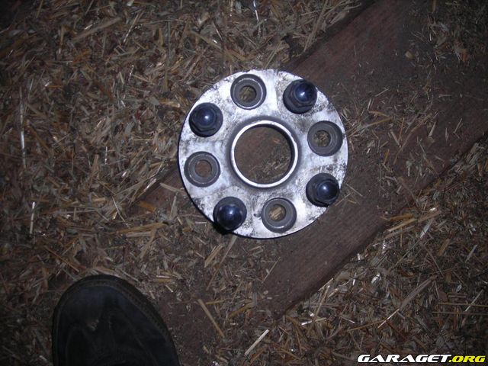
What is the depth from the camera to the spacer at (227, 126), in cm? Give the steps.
Edge pixels: (177, 153), (348, 153)
Physical size across the line of sight ≈ 14.4 cm
Size in the image = 348 − 177 = 171 px
Focal length ≈ 540 px
Distance from the camera = focal length × physical size / size in the image = 540 × 14.4 / 171 = 45.5 cm
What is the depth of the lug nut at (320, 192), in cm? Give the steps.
Edge pixels: (305, 189), (340, 189)
Physical size across the line of sight ≈ 2.8 cm
Size in the image = 340 − 305 = 35 px
Distance from the camera = focal length × physical size / size in the image = 540 × 2.8 / 35 = 43.2 cm
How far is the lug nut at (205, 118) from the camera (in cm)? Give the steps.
Edge pixels: (205, 102), (205, 137)
Physical size across the line of sight ≈ 2.8 cm
Size in the image = 137 − 102 = 35 px
Distance from the camera = focal length × physical size / size in the image = 540 × 2.8 / 35 = 43.2 cm
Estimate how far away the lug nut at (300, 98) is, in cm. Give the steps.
Edge pixels: (300, 79), (300, 114)
Physical size across the line of sight ≈ 2.8 cm
Size in the image = 114 − 79 = 35 px
Distance from the camera = focal length × physical size / size in the image = 540 × 2.8 / 35 = 43.2 cm
